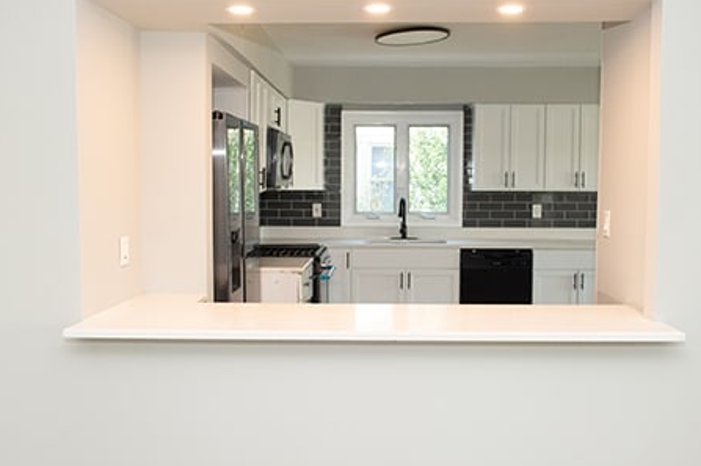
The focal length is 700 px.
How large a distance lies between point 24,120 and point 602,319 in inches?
87.3

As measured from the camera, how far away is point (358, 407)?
2530 millimetres

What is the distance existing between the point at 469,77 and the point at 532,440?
4471 mm

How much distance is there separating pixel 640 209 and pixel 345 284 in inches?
140

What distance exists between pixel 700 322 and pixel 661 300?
16 centimetres

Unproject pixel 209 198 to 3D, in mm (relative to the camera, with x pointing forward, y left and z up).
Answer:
(3280, 659, 161)

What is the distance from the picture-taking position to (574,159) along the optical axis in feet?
19.7

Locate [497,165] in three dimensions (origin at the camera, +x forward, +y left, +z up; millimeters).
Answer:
(6077, -1293, 591)

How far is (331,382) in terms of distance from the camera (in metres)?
2.53

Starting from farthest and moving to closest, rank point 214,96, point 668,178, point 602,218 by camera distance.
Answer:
point 214,96
point 602,218
point 668,178

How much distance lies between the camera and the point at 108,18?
280 cm

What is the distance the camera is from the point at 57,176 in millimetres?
2544

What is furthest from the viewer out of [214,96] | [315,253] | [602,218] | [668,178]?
[315,253]

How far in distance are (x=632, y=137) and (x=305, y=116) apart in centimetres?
369

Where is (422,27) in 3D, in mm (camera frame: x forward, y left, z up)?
(4712, -489, 1388)

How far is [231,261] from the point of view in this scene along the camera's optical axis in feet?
11.7

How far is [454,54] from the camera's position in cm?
607

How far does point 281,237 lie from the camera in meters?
6.45

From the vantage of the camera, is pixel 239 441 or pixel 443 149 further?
pixel 443 149

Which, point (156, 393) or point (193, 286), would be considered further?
point (193, 286)

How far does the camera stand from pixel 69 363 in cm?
257

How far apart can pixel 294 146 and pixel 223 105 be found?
1.87 metres

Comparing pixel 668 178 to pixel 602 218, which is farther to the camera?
pixel 602 218
